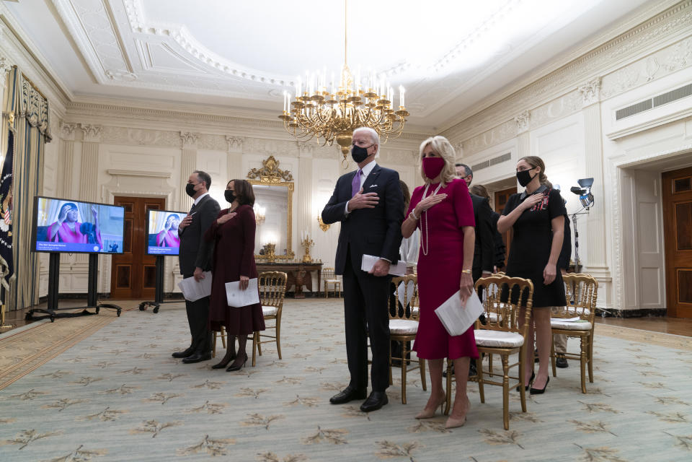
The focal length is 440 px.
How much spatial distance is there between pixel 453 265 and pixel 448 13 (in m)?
5.75

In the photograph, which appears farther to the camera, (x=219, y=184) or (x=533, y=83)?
(x=219, y=184)

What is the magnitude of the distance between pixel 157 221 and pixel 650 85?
8186 millimetres

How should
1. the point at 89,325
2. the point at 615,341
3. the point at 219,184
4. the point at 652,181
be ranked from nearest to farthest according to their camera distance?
the point at 615,341 → the point at 89,325 → the point at 652,181 → the point at 219,184

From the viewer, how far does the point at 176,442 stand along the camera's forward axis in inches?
80.4

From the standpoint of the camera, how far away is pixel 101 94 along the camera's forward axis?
32.0 feet

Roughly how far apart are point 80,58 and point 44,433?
7838 millimetres

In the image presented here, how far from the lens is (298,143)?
11.1 meters

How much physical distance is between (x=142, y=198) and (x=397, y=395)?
9.05 m

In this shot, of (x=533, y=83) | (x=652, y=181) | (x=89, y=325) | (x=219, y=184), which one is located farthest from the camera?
(x=219, y=184)

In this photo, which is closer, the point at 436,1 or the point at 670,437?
the point at 670,437

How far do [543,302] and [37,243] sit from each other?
645cm

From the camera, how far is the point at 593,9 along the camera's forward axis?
6.38 meters

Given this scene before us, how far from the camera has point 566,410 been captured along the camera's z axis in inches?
99.0

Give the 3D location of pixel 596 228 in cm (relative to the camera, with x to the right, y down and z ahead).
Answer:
(403, -4, 713)

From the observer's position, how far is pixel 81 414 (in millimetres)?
2408

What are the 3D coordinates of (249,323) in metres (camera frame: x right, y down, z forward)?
(-0.77, 0.73, 3.52)

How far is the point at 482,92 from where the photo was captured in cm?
941

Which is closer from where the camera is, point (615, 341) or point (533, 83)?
point (615, 341)

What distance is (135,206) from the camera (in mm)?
10086

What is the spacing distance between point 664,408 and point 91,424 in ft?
10.3

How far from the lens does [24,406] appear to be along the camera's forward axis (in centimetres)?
254

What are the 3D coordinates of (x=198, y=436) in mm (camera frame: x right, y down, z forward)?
(-703, 977, 2115)
